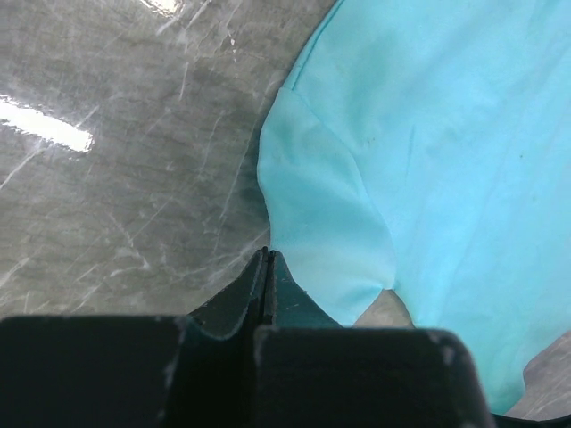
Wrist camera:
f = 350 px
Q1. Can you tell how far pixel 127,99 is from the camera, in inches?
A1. 7.3in

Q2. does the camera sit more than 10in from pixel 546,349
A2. Yes

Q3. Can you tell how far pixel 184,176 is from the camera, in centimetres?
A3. 21.4cm

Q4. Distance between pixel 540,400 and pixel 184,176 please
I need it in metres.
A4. 0.718m

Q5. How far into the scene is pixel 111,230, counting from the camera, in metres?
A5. 0.211m

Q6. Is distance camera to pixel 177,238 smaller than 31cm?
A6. Yes

